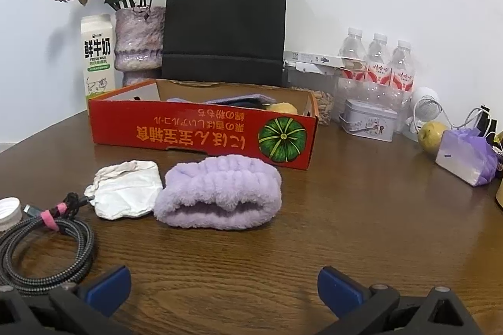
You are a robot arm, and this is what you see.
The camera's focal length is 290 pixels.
If the two vertical halves of the frame changed places, would the white pouch be found to the left of the centre line?
no
Making a two-panel strip of the lilac headband and the white pouch arranged as they are in the photo, which panel goes on the right, the lilac headband or the white pouch?
the lilac headband
